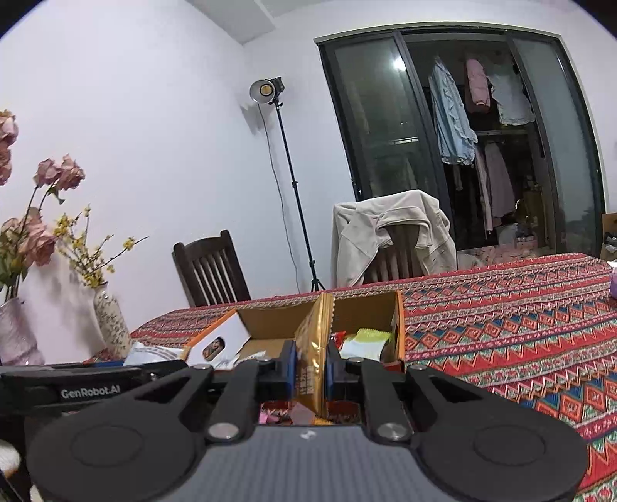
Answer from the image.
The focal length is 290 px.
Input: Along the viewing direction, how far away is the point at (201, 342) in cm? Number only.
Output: 46
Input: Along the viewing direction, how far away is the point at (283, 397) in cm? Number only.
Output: 9
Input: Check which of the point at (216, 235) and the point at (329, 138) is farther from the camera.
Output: point at (329, 138)
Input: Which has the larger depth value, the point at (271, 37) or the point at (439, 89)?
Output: point at (439, 89)
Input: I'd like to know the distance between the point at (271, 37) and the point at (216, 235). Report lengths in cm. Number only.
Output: 180
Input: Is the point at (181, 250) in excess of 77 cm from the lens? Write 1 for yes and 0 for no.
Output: 1
